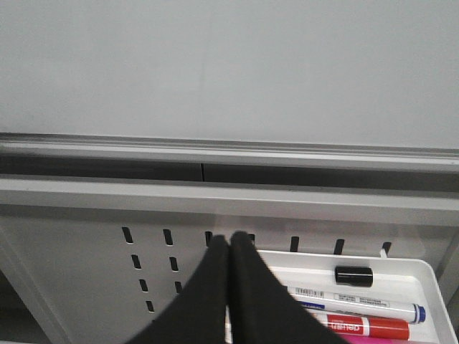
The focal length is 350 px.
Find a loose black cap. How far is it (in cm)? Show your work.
Location: (353, 275)
Opposite edges: (335, 276), (372, 276)
Apparent span = 372 - 335 = 37 px
True span: about 3.2 cm
Depth = focal length * true span / apparent span = 350 * 3.2 / 37 = 30.3 cm
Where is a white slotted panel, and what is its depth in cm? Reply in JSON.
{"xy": [72, 272], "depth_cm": 39.6}
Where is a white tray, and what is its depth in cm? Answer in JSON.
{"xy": [430, 287], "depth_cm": 30.4}
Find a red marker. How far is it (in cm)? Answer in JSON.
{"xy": [366, 327], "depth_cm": 28.4}
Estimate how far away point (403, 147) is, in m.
0.248
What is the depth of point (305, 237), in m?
0.335
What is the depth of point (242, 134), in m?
0.252
